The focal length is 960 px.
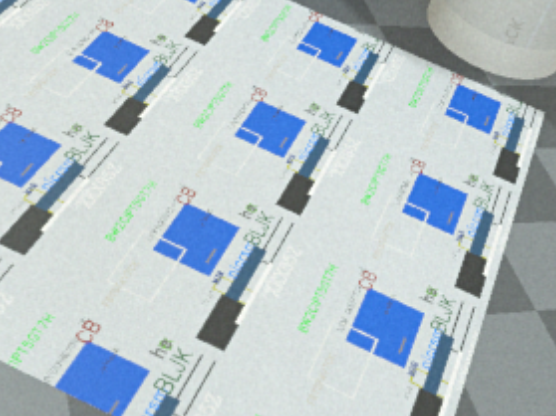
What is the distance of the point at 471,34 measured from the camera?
1.277 ft

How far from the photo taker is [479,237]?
1.054 feet

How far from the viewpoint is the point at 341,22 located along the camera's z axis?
1.290 feet

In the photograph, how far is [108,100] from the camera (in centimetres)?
32.3

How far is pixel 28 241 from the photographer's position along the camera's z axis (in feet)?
0.893

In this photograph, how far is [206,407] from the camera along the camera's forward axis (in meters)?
0.248

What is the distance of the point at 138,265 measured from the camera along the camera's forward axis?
27.6 cm

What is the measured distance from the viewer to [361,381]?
0.267 metres

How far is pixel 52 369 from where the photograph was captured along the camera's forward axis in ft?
0.802
